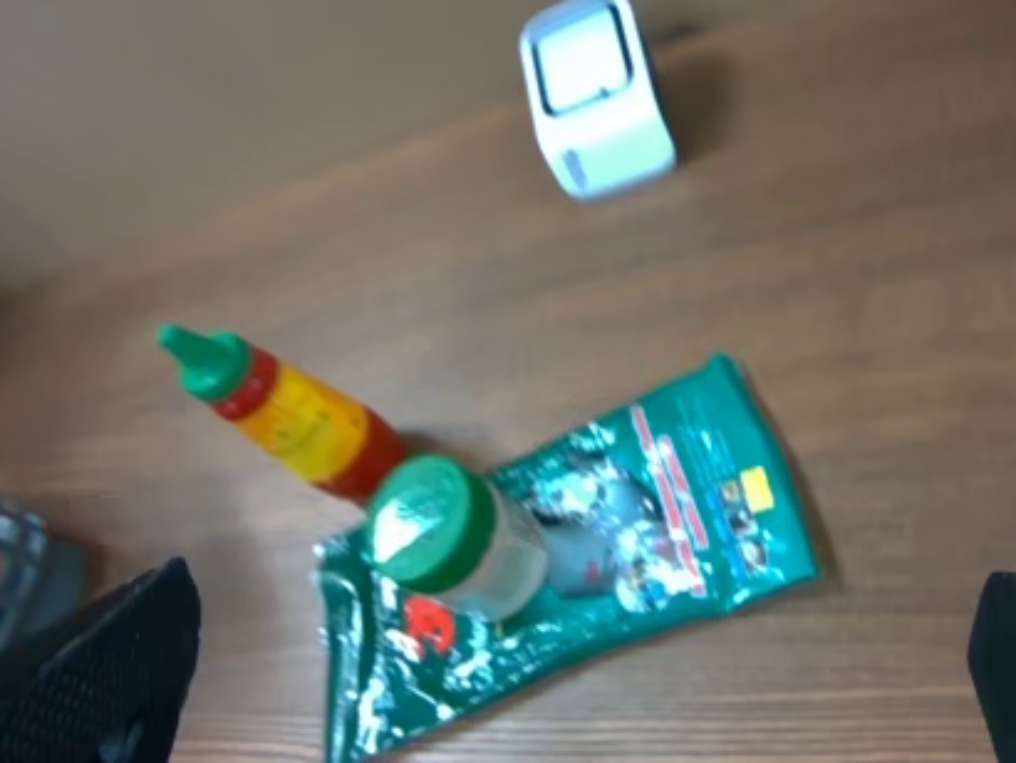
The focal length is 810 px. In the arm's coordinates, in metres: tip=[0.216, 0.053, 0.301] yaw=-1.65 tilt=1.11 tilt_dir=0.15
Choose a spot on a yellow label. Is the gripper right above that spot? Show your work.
Yellow label: at (308, 424)
Where the gripper would land: below the picture
Error right in the picture ≈ -0.283 m
Error up in the picture ≈ 0.199 m
Picture right, in the arm's axes = (cos(yaw), sin(yaw)) = (cos(-1.65), sin(-1.65)) = (-0.079, -0.997)
Picture up, in the arm's axes = (-sin(yaw), cos(yaw)) = (0.997, -0.079)
Move = error right × picture right + error up × picture up = -0.283 × (-0.079, -0.997) + 0.199 × (0.997, -0.079) = (0.221, 0.266) m
Goal = tip + move = (0.216, 0.053) + (0.221, 0.266) = (0.437, 0.319) m
Distance to move = √(0.221² + 0.266²) = 0.346 m
Lined up (within 0.02 m)? 0.346 ≥ 0.02, so no
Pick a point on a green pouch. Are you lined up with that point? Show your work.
Green pouch: at (655, 491)
Where the gripper would land: below the picture
Error right in the picture ≈ -0.092 m
Error up in the picture ≈ 0.152 m
Picture right, in the arm's axes = (cos(yaw), sin(yaw)) = (cos(-1.65), sin(-1.65)) = (-0.079, -0.997)
Picture up, in the arm's axes = (-sin(yaw), cos(yaw)) = (0.997, -0.079)
Move = error right × picture right + error up × picture up = -0.092 × (-0.079, -0.997) + 0.152 × (0.997, -0.079) = (0.159, 0.080) m
Goal = tip + move = (0.216, 0.053) + (0.159, 0.080) = (0.375, 0.133) m
Distance to move = √(0.159² + 0.080²) = 0.178 m
Lined up (within 0.02 m)? 0.178 ≥ 0.02, so no
